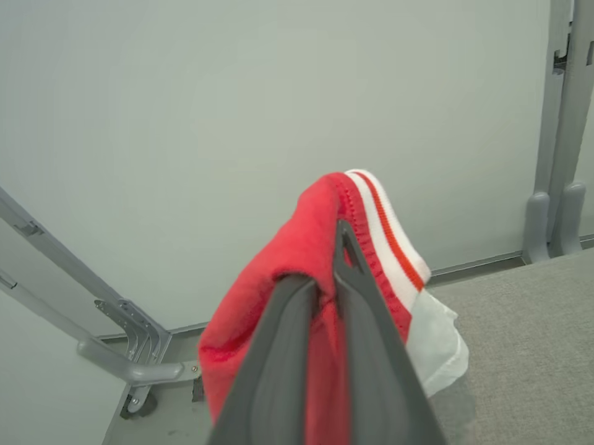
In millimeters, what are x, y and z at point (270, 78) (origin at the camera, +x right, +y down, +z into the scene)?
(-38, -210, 431)

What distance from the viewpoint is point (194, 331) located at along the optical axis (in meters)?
0.840

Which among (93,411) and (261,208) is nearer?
(261,208)

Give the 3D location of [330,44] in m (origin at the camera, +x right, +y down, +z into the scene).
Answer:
(0.045, -0.243, 0.396)

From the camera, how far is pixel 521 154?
0.467 m

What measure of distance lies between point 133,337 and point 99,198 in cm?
40.3

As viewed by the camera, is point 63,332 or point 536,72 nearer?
point 536,72

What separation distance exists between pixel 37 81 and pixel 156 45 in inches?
8.30

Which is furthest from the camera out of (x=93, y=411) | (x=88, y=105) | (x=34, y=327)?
(x=93, y=411)

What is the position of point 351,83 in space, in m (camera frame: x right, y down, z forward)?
(0.079, -0.202, 0.425)

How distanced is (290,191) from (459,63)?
1.080 ft

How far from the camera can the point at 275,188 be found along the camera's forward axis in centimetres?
54.8

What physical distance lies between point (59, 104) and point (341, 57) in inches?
17.70

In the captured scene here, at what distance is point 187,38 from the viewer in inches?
16.06

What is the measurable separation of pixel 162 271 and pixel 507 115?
2.446 ft

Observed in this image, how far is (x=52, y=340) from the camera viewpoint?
623 mm

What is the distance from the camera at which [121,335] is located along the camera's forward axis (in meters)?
0.806

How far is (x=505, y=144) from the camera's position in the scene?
460 mm

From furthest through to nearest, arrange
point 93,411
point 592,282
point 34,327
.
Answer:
point 93,411 → point 34,327 → point 592,282

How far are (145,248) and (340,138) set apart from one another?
48.3 cm

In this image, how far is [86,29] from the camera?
0.410 meters

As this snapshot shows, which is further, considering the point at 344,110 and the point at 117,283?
the point at 117,283

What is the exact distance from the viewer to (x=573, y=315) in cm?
26.6
